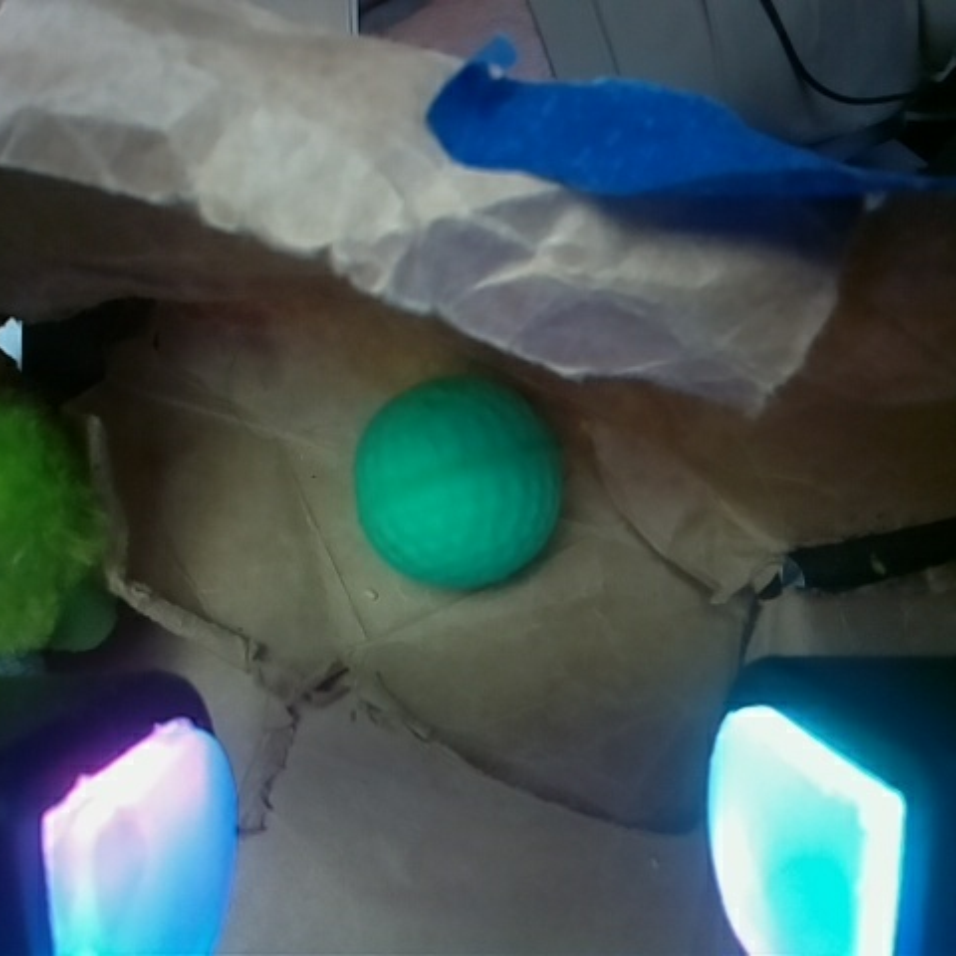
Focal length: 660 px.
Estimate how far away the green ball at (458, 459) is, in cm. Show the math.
Actual size ≈ 4.0 cm
Endpoints: (458, 377), (458, 590)
Apparent size = 590 - 377 = 213 px
Distance = focal length · actual size / apparent size = 660 · 4.0 / 213 = 12.4 cm
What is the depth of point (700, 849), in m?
0.122
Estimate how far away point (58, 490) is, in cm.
9.7
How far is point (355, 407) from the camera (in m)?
0.145
